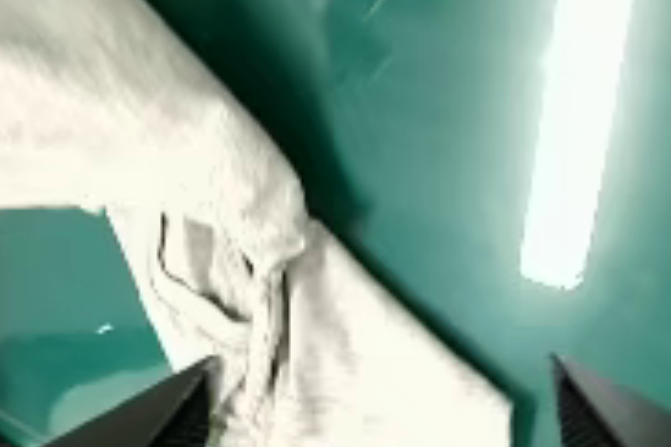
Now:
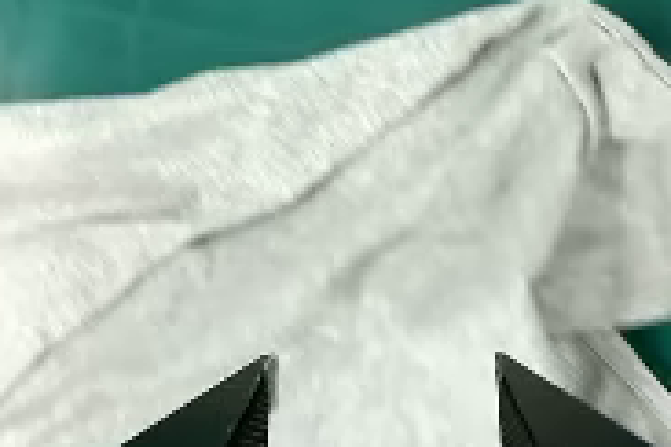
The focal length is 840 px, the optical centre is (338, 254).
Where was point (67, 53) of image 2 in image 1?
out of view
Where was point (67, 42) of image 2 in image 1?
out of view
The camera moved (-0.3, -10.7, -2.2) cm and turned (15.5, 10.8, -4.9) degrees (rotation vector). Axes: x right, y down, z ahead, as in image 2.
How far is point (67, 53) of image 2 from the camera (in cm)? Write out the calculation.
Same point in image 1: out of view, so can't triangulate
Depth: about 41.1 cm
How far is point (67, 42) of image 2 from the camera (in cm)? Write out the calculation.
Same point in image 1: out of view, so can't triangulate
Depth: about 41.1 cm
